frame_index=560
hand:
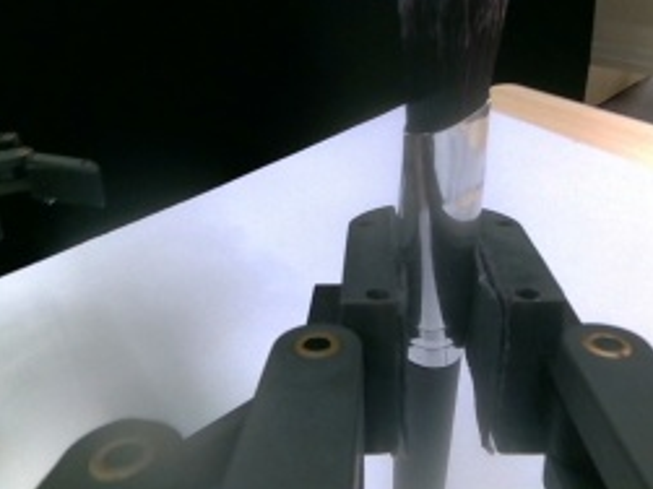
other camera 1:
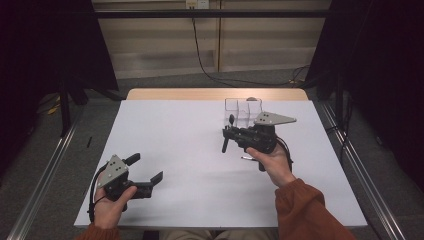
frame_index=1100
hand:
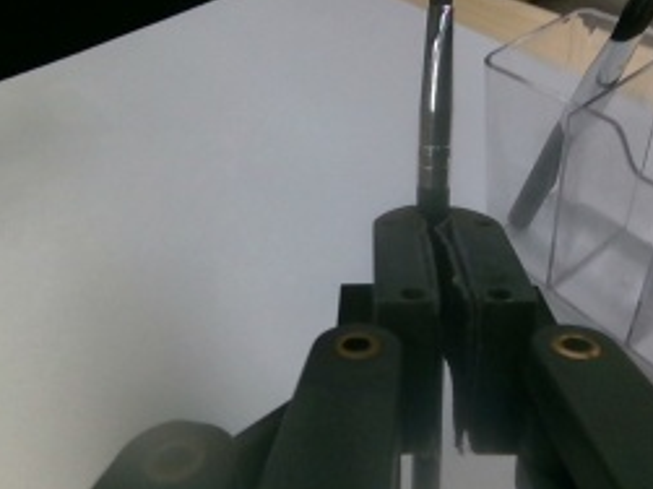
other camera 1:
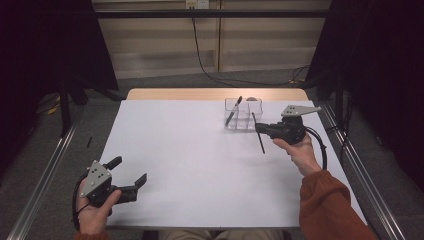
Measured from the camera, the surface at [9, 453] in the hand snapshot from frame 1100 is 25 cm away.
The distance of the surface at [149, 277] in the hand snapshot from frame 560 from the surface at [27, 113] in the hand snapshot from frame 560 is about 43 cm.
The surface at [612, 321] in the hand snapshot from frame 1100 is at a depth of 22 cm.
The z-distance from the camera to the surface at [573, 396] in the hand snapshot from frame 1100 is 6 cm.
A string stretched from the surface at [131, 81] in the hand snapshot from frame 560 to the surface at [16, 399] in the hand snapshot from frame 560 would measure 52 cm.
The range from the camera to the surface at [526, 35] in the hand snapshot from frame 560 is 113 cm.
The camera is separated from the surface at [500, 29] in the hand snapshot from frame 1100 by 46 cm.
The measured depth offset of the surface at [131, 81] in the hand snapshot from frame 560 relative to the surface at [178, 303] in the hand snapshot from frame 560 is 38 cm.
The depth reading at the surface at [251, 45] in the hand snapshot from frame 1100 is 48 cm.
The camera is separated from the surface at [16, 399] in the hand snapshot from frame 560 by 36 cm.
